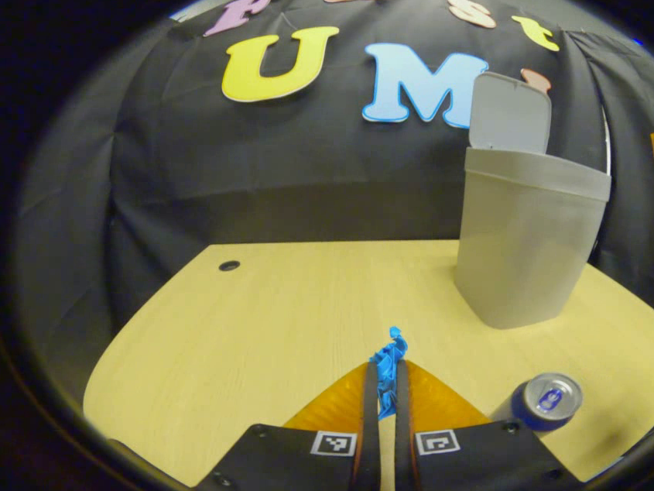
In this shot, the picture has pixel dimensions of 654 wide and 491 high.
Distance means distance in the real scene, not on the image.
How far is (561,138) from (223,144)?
3.826 feet

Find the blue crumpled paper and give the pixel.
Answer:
(389, 366)

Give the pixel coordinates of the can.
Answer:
(546, 400)

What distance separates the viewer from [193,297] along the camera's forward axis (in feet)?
1.491

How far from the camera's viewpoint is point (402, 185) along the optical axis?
655 mm

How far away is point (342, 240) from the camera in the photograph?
2.438ft

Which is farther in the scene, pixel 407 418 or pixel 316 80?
pixel 316 80

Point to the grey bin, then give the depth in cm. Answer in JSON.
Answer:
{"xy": [526, 242], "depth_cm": 24.5}

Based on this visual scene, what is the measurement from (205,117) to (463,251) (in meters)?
0.783

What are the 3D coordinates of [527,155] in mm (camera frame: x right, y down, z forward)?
(244, -140, 219)

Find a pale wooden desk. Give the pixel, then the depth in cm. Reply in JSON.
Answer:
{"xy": [259, 335], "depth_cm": 34.6}

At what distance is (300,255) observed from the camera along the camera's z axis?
24.65 inches

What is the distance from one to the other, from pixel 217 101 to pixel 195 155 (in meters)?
0.191

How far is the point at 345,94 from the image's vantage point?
0.551 m

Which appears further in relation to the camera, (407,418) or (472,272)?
(472,272)

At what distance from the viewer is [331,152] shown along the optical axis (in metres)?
0.626

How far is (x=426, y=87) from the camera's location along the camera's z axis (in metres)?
0.520

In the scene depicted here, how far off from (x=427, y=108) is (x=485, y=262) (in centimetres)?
52.0

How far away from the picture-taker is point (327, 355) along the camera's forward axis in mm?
300

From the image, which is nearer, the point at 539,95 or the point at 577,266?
the point at 577,266

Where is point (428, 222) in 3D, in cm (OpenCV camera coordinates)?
(30.3, -8.2, 70.0)
